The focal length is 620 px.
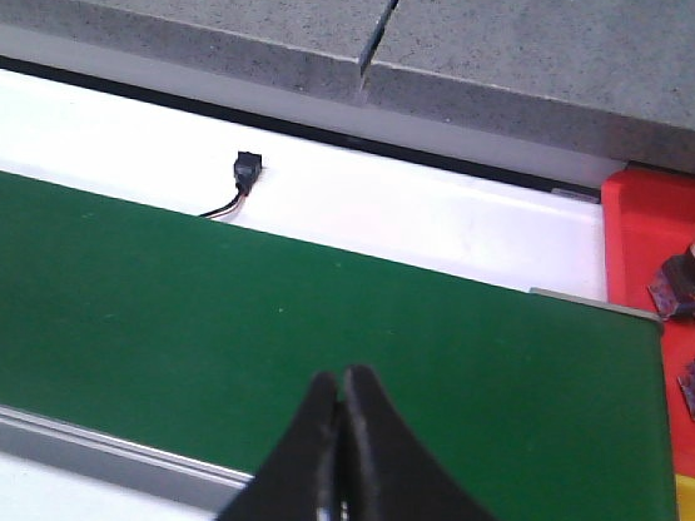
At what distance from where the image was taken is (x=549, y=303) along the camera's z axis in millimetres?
369

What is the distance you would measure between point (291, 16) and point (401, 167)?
155 mm

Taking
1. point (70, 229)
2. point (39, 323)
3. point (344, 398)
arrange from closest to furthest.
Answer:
point (344, 398) → point (39, 323) → point (70, 229)

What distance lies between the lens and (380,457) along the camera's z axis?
0.083 meters

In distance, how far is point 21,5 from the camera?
0.518 meters

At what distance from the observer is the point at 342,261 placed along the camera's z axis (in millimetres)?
378

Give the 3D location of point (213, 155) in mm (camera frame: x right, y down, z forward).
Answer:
(-116, -91, 531)

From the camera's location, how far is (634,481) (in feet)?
1.004

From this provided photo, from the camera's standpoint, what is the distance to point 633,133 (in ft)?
1.513

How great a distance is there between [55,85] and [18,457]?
36.3 centimetres

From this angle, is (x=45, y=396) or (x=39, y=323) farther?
(x=39, y=323)

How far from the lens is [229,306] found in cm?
35.2

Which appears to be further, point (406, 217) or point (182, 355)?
point (406, 217)

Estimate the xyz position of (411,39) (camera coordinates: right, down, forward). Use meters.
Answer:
(0.051, -0.178, 0.495)

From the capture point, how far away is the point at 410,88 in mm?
479

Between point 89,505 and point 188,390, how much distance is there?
97 millimetres

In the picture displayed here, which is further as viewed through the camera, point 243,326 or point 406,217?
point 406,217

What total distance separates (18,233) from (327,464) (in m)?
0.354

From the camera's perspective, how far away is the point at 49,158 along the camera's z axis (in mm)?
515

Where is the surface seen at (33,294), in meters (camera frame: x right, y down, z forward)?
(-0.177, 0.019, 0.347)

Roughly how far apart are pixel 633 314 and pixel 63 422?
317 mm

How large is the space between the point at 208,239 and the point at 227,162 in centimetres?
16.4

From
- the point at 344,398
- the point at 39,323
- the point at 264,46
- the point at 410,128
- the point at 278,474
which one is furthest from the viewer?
the point at 410,128
